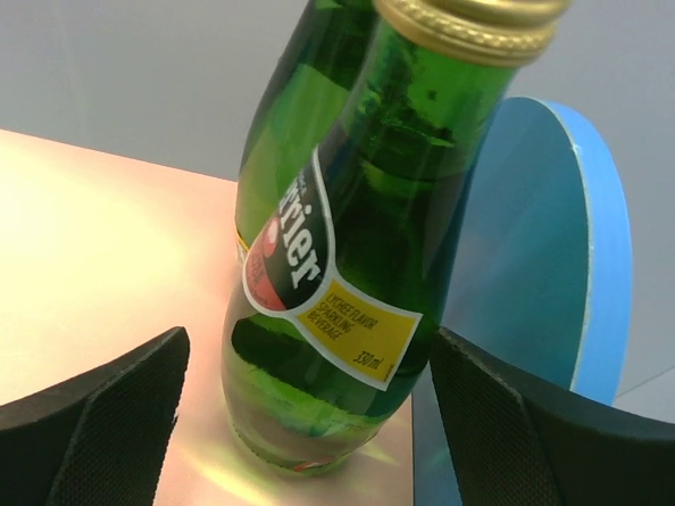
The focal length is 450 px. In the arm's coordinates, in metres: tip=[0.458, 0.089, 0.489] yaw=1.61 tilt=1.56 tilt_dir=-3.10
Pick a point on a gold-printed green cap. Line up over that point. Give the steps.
Gold-printed green cap: at (497, 33)
Where the gripper would land: (280, 417)
Offset right in the image ≈ 0.010 m
Offset up in the image ≈ -0.011 m (as if seen from straight overhead; perspective puts the point's pixel above the landing spot)
Image right, in the arm's axes = (cos(yaw), sin(yaw)) = (cos(1.61), sin(1.61)) = (-0.039, 0.999)
Image up, in the arm's axes = (-sin(yaw), cos(yaw)) = (-0.999, -0.039)
Move = offset right · image right + offset up · image up = 0.010 · (-0.039, 0.999) + (-0.011) · (-0.999, -0.039) = (0.011, 0.010) m
Goal = tip + move = (0.458, 0.089) + (0.011, 0.010) = (0.469, 0.099) m
Distance to move = √(0.011² + 0.010²) = 0.015 m
Already lined up (within 0.02 m)? 0.015 < 0.02, so yes
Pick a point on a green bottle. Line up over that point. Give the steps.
Green bottle: at (335, 307)
Where the gripper would land: (280, 417)
Offset right in the image ≈ -0.002 m
Offset up in the image ≈ -0.022 m (as if seen from straight overhead; perspective puts the point's pixel above the landing spot)
Image right, in the arm's axes = (cos(yaw), sin(yaw)) = (cos(1.61), sin(1.61)) = (-0.039, 0.999)
Image up, in the arm's axes = (-sin(yaw), cos(yaw)) = (-0.999, -0.039)
Move = offset right · image right + offset up · image up = -0.002 · (-0.039, 0.999) + (-0.022) · (-0.999, -0.039) = (0.022, -0.001) m
Goal = tip + move = (0.458, 0.089) + (0.022, -0.001) = (0.480, 0.088) m
Distance to move = √(0.022² + (-0.001)²) = 0.022 m
Already lined up (within 0.02 m)? 0.022 ≥ 0.02, so no
